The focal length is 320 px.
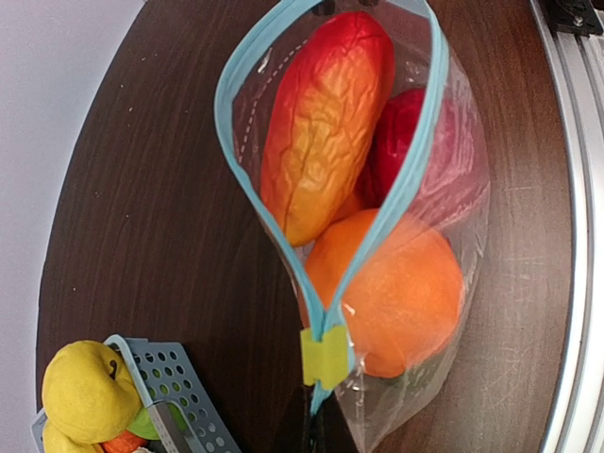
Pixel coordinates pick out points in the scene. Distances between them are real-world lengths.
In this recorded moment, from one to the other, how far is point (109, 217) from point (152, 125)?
136 millimetres

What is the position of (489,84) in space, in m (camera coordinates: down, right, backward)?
(-0.137, 0.163, -0.235)

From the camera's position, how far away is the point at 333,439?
0.207 feet

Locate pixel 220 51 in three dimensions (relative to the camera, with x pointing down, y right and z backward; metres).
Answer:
(-0.244, -0.119, -0.362)

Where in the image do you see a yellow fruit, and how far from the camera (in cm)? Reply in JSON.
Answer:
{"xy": [85, 392], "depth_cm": 15.2}

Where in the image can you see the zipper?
(225, 115)

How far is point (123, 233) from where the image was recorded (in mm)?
348

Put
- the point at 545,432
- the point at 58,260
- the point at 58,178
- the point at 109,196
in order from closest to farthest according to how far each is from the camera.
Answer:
the point at 545,432, the point at 109,196, the point at 58,260, the point at 58,178

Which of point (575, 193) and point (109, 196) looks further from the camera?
point (109, 196)

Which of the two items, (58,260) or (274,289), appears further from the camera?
(58,260)

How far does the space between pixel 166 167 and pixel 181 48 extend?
0.697ft

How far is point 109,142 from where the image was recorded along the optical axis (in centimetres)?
40.9

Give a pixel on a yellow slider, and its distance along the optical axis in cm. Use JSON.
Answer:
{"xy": [325, 357], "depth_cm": 7.2}

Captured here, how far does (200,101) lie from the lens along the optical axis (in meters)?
0.349

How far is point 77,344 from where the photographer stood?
0.175 m

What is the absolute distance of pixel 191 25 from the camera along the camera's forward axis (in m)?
0.409

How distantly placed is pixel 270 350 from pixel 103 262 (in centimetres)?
26.3

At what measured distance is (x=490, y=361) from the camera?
0.637 feet

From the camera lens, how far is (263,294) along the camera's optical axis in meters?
0.266

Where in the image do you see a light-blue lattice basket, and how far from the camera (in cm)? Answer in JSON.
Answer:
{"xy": [176, 397], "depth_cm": 22.2}

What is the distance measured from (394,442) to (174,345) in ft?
0.689
